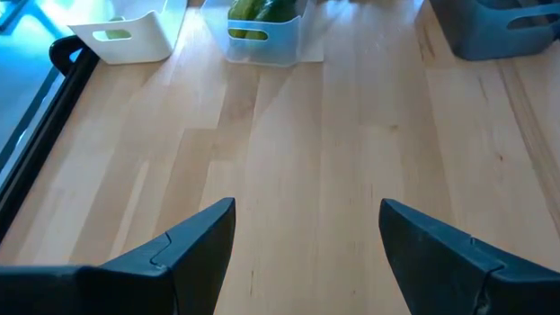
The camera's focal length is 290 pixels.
Compare the depth of point (187, 226) and point (545, 66). Which is farther?
=> point (545, 66)
Between point (431, 19) and point (536, 192), which is nearer the lens?
=> point (536, 192)
Is point (307, 89) set back farther from the camera than point (184, 25)? Yes or no?
=> no
What's the camera depth reading for point (159, 186), in meters?
=> 0.363
